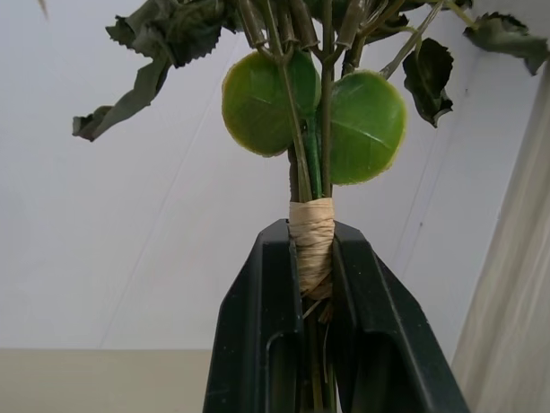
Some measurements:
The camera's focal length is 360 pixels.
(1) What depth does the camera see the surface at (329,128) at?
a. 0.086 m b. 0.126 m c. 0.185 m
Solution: a.
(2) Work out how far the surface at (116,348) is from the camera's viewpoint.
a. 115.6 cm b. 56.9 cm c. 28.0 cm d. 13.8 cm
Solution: b.
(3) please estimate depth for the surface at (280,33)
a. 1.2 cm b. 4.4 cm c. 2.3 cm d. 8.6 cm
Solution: d.
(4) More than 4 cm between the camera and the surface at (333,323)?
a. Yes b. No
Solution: a.
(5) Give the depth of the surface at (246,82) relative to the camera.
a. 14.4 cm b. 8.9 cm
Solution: b.
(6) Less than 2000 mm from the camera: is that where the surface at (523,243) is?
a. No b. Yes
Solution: b.
